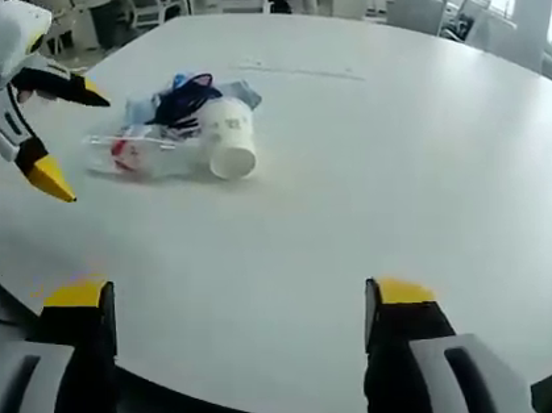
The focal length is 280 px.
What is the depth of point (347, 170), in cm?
32.2
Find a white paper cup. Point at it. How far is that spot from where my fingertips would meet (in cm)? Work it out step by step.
Where the fingertips would meet: pixel (260, 280), depth ≈ 12.8 cm
White paper cup: pixel (225, 119), depth ≈ 32.2 cm
Forward = object depth - fingertip depth = 32.2 - 12.8 = 19.4 cm
Right of the fingertips ≈ -2.5 cm
Down from the fingertips ≈ -11.1 cm
Total distance = √(forward² + right² + down²) = √(19.4² + (-2.5)² + (-11.1)²) = 22.5 cm
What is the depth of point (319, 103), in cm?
44.5
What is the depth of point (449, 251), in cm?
21.9
